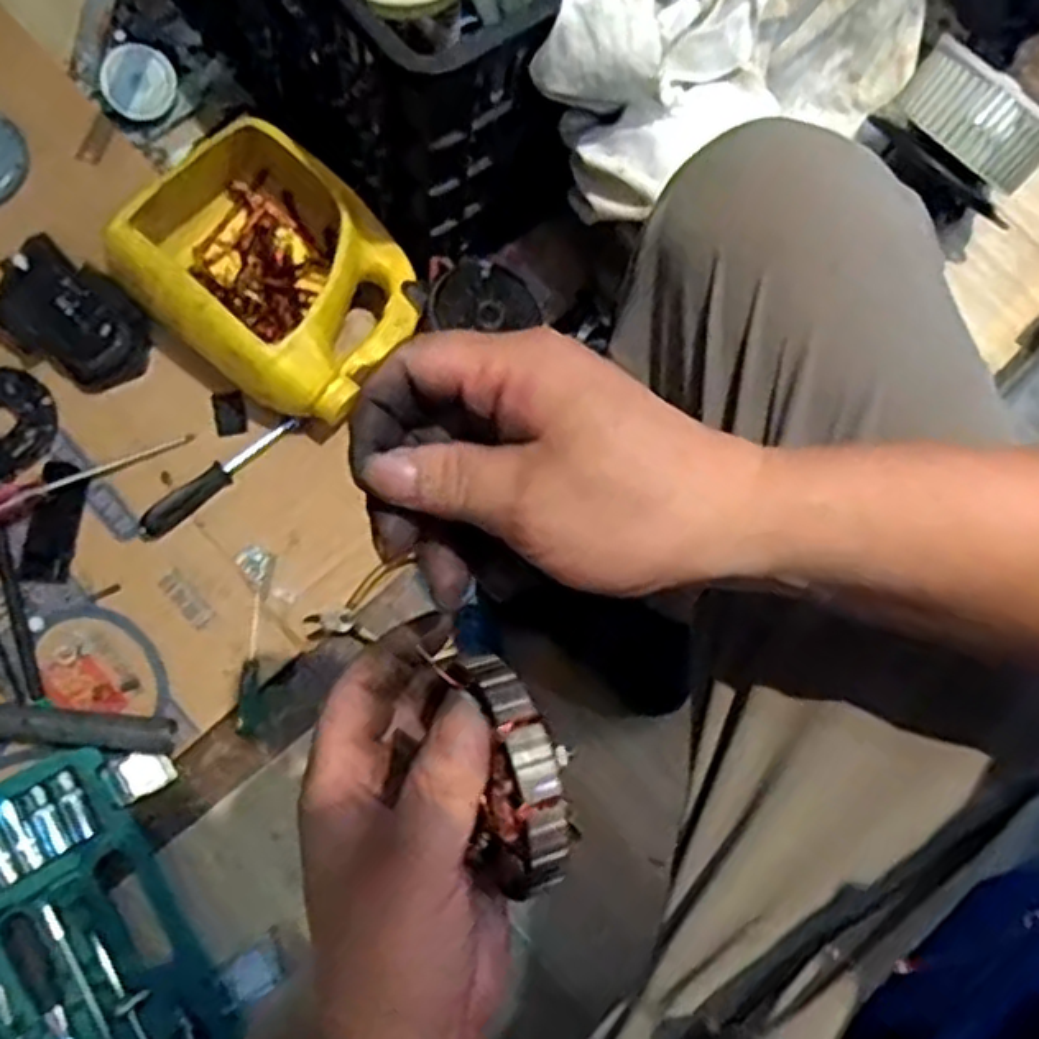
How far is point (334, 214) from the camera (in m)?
0.735
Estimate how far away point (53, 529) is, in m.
0.776
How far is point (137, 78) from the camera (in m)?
0.874
